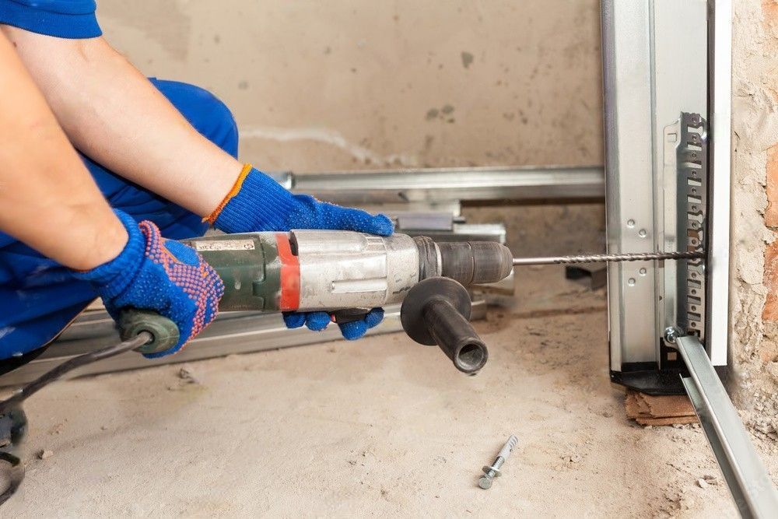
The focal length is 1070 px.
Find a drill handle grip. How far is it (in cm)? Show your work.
Position in the image: (150, 326)
Edge pixels: (119, 317), (177, 341)
Apparent size = sqrt((177 - 119)**2 + (341 - 317)**2) = 63 px
Real size ~ 5.2 cm
Depth = focal length * real size / apparent size = 1070 * 5.2 / 63 = 88.3 cm
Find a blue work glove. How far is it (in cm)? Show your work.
Position in the image: (289, 215)
Edge pixels: (238, 178), (383, 310)
Apparent size = sqrt((383 - 238)**2 + (310 - 178)**2) = 196 px
Real size ~ 19.1 cm
Depth = focal length * real size / apparent size = 1070 * 19.1 / 196 = 104.3 cm
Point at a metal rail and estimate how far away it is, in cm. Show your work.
Position in the image: (451, 184)
Edge pixels: (281, 182), (603, 182)
Apparent size = 603 - 281 = 322 px
Real size ~ 48.6 cm
Depth = focal length * real size / apparent size = 1070 * 48.6 / 322 = 161.5 cm
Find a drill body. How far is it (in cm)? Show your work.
Position in the image: (349, 283)
Edge pixels: (125, 311), (505, 277)
Apparent size = sqrt((505 - 125)**2 + (311 - 277)**2) = 382 px
Real size ~ 34.6 cm
Depth = focal length * real size / apparent size = 1070 * 34.6 / 382 = 96.9 cm
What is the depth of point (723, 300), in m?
1.070
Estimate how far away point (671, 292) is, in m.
1.120
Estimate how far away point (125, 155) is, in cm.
100.5
